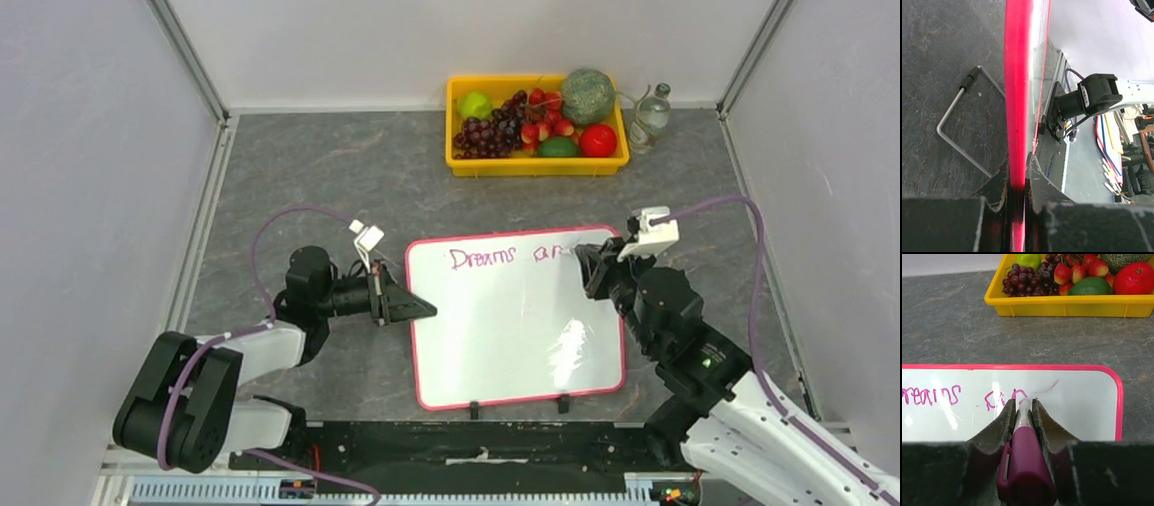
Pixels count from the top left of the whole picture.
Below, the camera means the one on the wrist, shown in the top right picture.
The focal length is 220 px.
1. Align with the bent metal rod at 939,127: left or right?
left
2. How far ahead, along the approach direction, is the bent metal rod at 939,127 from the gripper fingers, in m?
0.083m
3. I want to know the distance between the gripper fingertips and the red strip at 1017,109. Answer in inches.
3.5in
